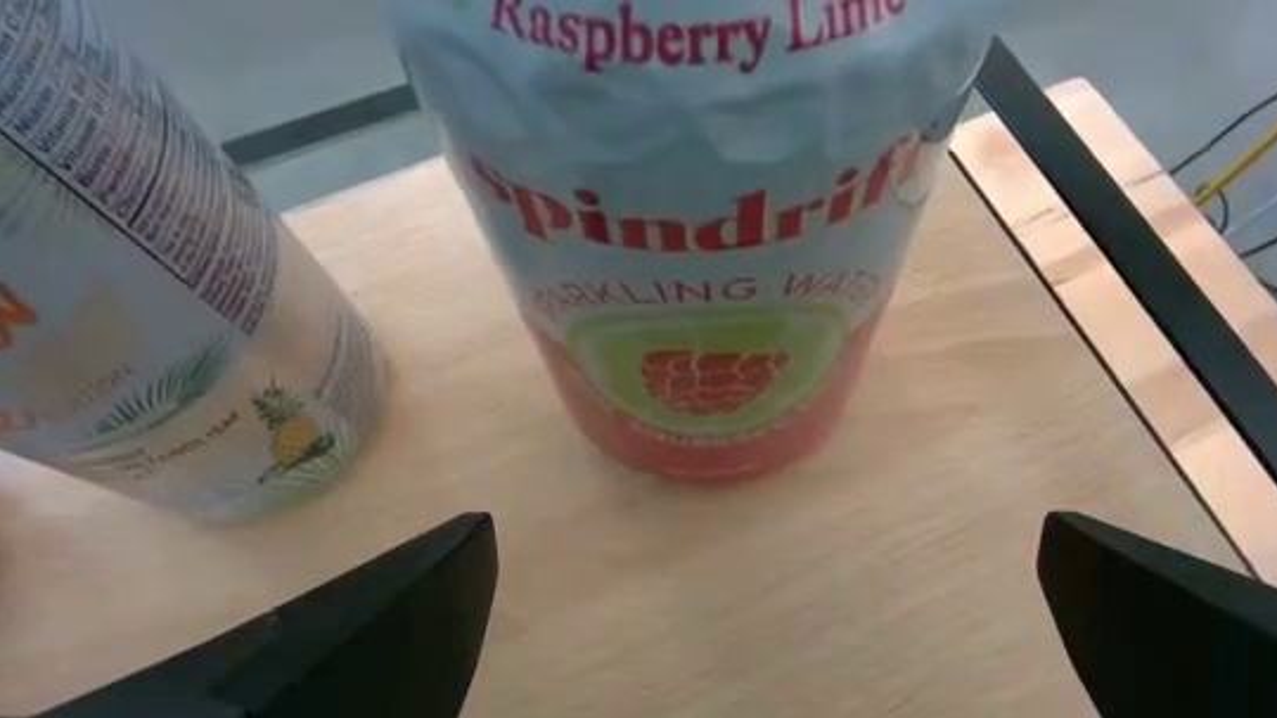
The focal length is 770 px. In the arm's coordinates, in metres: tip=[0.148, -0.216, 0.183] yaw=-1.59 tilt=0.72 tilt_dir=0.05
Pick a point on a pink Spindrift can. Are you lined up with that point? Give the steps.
Pink Spindrift can: pixel (714, 226)
Where the gripper would land if lowered straight down: (780, 599)
Error right in the picture: about -0.007 m
Error up in the picture: about 0.025 m
Picture right, in the arm's axes = (cos(yaw), sin(yaw)) = (cos(-1.59), sin(-1.59)) = (-0.019, -1.000)
Picture up, in the arm's axes = (-sin(yaw), cos(yaw)) = (1.000, -0.019)
Move = error right * picture right + error up * picture up = -0.007 * (-0.019, -1.000) + 0.025 * (1.000, -0.019) = (0.025, 0.007) m
Goal = tip + move = (0.148, -0.216) + (0.025, 0.007) = (0.173, -0.209) m
Length of the move = sqrt(0.025^2 + 0.007^2) = 0.026 m
Lined up (within 0.02 m)? 0.026 >= 0.02, so no
